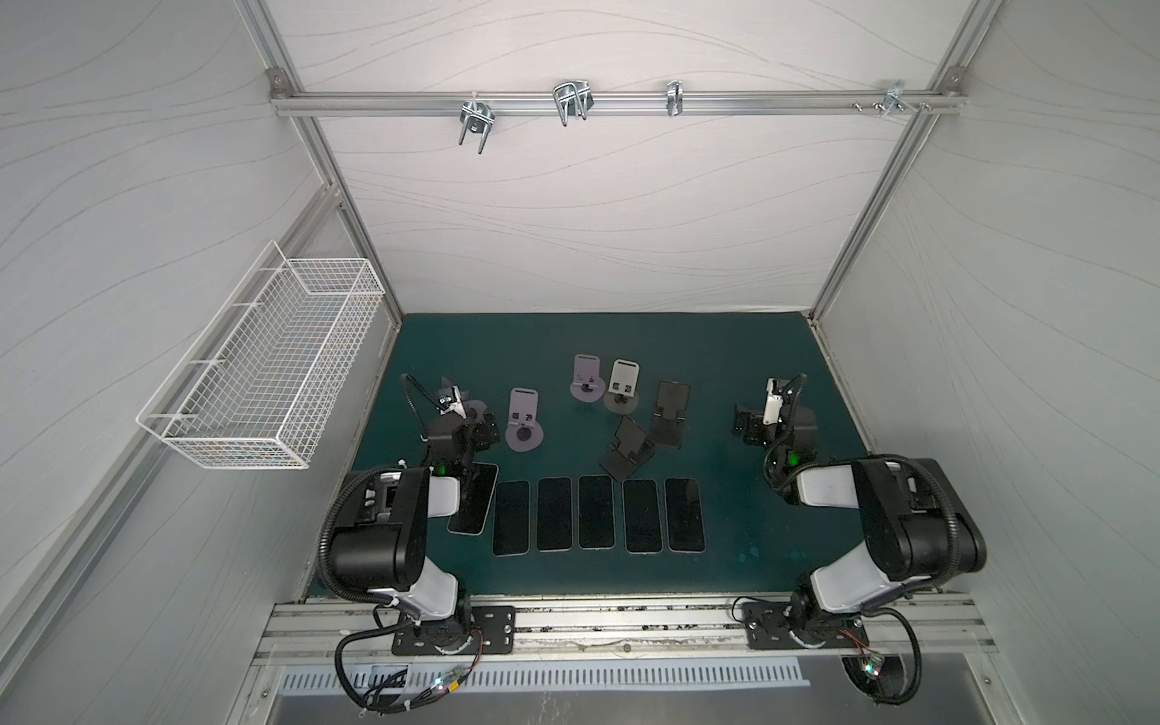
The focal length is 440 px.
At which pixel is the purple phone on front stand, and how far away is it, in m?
(554, 512), 0.876 m
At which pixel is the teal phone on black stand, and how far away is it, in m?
(641, 539), 0.850 m
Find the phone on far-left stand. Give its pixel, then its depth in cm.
(596, 496), 90.0 cm
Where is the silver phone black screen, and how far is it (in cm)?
(511, 533), 84.9 cm
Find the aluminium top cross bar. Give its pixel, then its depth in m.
(871, 101), 0.816 m
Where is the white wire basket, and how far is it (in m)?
(267, 383), 0.698 m
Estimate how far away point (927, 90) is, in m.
0.83
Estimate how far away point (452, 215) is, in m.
1.03
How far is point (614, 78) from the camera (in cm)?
81.2
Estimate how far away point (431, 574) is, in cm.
57.8
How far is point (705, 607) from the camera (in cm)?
78.7
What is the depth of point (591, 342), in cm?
120.8
